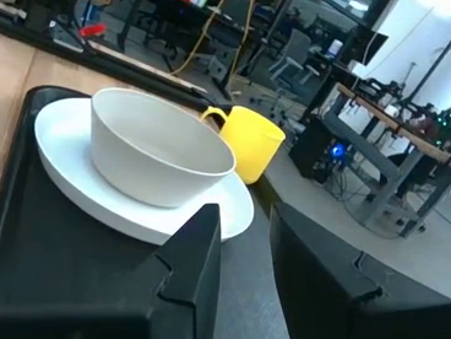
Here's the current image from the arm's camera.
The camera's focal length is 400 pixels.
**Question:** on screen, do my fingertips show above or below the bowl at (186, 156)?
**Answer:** Below

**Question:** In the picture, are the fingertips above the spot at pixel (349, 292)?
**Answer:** Yes

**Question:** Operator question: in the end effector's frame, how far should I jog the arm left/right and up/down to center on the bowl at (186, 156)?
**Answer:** Left 0.046 meters / down 0.118 meters

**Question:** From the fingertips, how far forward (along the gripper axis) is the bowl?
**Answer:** Approx. 0.367 meters

